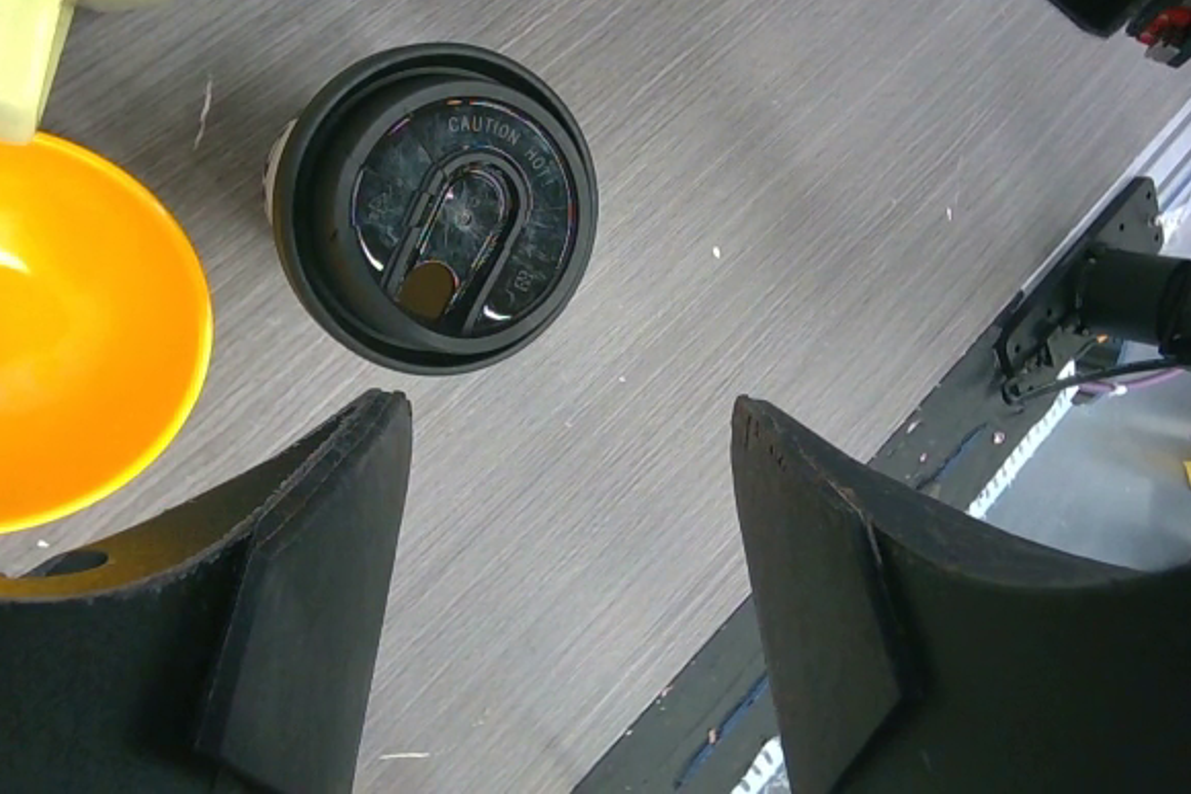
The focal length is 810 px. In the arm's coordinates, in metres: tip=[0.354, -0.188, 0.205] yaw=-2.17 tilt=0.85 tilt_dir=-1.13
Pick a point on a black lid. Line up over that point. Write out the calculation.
Black lid: at (435, 193)
Spot straight below the gripper: (445, 340)
Gap right in the image ≈ -0.001 m
Gap up in the image ≈ 0.037 m
Image right, in the arm's axes = (cos(yaw), sin(yaw)) = (cos(-2.17), sin(-2.17)) = (-0.564, -0.826)
Image up, in the arm's axes = (-sin(yaw), cos(yaw)) = (0.826, -0.564)
Move = gap right × image right + gap up × image up = -0.001 × (-0.564, -0.826) + 0.037 × (0.826, -0.564) = (0.031, -0.020) m
Goal = tip + move = (0.354, -0.188) + (0.031, -0.020) = (0.385, -0.208) m
Distance to move = √(0.031² + (-0.020)²) = 0.037 m
Already lined up (within 0.02 m)? 0.037 ≥ 0.02, so no
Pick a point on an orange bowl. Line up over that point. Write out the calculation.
Orange bowl: at (66, 282)
Spot straight below the gripper: (445, 340)
Gap right in the image ≈ -0.086 m
Gap up in the image ≈ 0.008 m
Image right, in the arm's axes = (cos(yaw), sin(yaw)) = (cos(-2.17), sin(-2.17)) = (-0.564, -0.826)
Image up, in the arm's axes = (-sin(yaw), cos(yaw)) = (0.826, -0.564)
Move = gap right × image right + gap up × image up = -0.086 × (-0.564, -0.826) + 0.008 × (0.826, -0.564) = (0.055, 0.067) m
Goal = tip + move = (0.354, -0.188) + (0.055, 0.067) = (0.409, -0.121) m
Distance to move = √(0.055² + 0.067²) = 0.087 m
Already lined up (within 0.02 m)? 0.087 ≥ 0.02, so no
